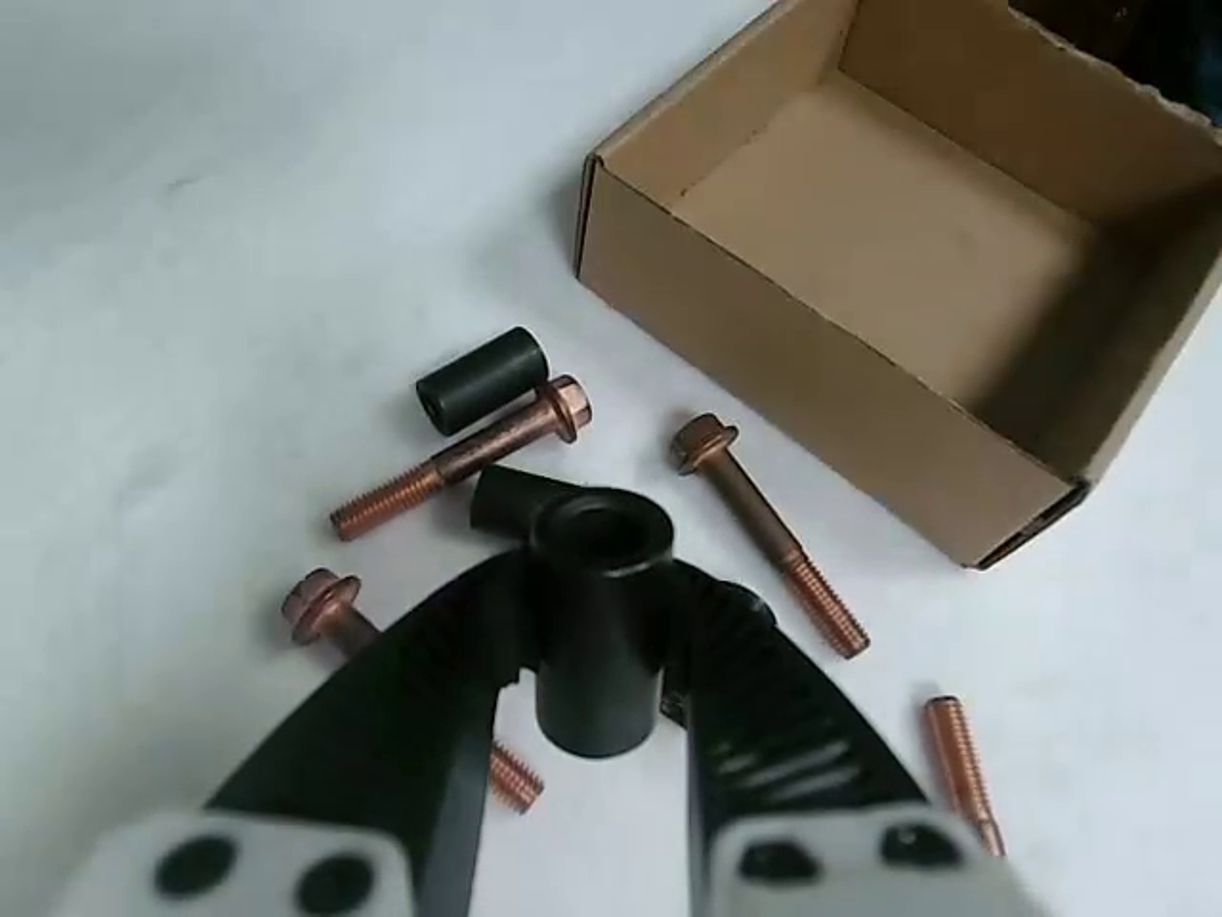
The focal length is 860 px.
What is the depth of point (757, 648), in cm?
11.1
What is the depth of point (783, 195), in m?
0.31
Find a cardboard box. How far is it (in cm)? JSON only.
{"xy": [905, 218], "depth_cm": 31.1}
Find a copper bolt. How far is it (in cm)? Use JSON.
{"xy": [701, 444], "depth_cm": 23.3}
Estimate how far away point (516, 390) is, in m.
0.25
